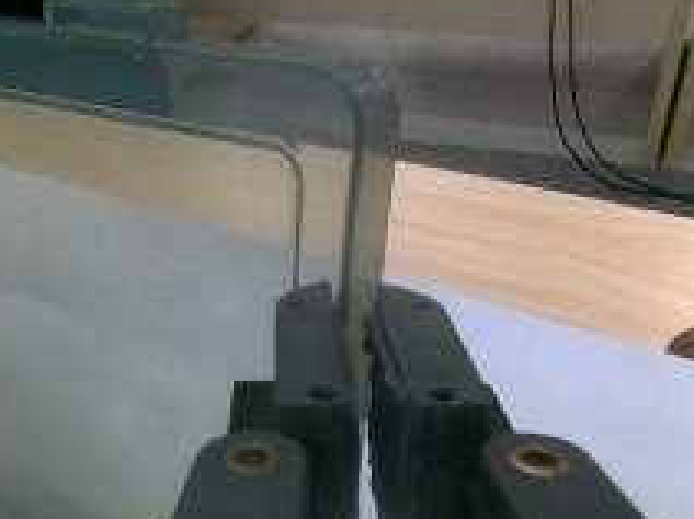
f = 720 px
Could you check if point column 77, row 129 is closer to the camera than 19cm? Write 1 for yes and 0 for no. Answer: 1
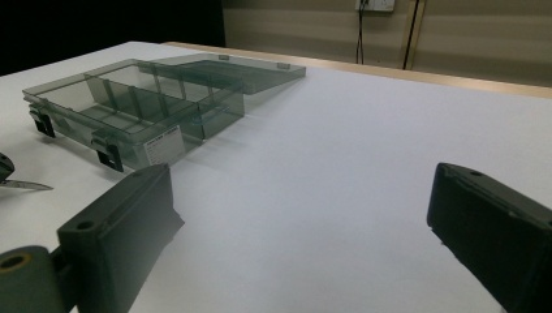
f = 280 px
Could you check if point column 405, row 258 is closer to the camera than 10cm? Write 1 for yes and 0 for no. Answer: 0
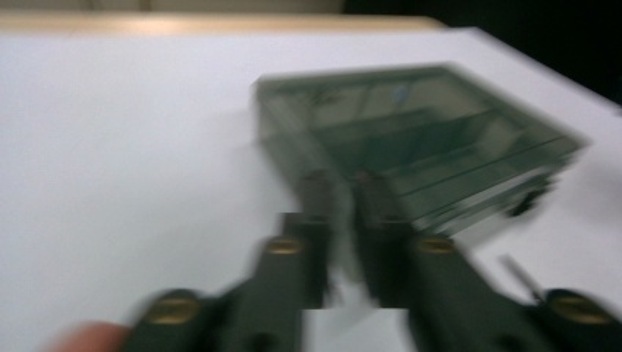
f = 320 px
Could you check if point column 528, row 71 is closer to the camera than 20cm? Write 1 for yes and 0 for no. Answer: 0
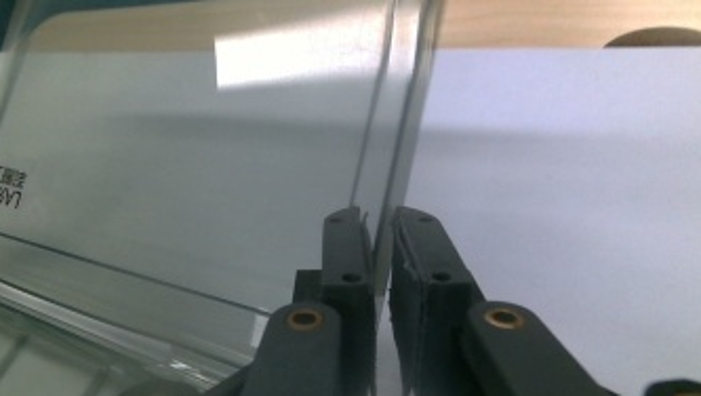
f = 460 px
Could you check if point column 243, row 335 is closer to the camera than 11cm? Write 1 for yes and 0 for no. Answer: 0
